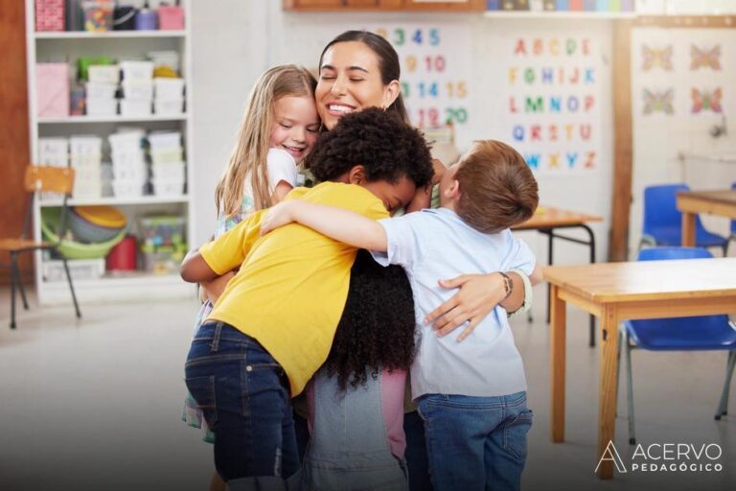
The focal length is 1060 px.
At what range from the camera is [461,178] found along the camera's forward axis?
7.51ft

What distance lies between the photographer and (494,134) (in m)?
7.74

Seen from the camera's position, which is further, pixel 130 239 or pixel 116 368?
pixel 130 239

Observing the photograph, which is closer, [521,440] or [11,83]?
[521,440]

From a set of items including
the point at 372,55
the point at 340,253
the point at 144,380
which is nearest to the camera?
the point at 340,253

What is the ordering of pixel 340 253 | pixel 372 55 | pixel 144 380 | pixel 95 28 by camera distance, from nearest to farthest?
pixel 340 253 < pixel 372 55 < pixel 144 380 < pixel 95 28

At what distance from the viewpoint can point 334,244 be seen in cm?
213

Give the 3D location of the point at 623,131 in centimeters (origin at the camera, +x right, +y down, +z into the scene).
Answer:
(188, -84, 784)

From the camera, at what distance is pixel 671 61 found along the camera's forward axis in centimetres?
796

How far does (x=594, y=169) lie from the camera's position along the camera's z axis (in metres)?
7.94

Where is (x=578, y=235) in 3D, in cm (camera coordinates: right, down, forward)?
(157, -8, 795)

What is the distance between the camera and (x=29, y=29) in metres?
6.76

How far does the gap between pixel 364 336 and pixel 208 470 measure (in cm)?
190

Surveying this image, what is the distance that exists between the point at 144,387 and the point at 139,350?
0.73 meters

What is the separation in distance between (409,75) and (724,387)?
150 inches

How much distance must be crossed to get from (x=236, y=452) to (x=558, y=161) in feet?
20.0

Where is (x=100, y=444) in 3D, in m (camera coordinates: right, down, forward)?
(-1.06, 0.79, 4.20)

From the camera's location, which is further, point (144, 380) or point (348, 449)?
point (144, 380)

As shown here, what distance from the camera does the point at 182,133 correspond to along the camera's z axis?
7312mm

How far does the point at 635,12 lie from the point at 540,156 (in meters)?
1.23

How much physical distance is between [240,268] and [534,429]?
7.48 feet

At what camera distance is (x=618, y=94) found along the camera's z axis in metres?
7.80

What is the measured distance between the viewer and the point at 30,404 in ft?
15.5
